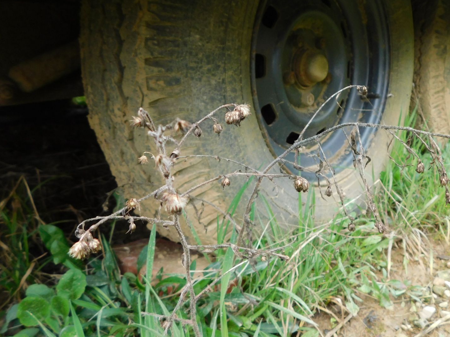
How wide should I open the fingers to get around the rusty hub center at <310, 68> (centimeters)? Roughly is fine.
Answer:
7 cm.
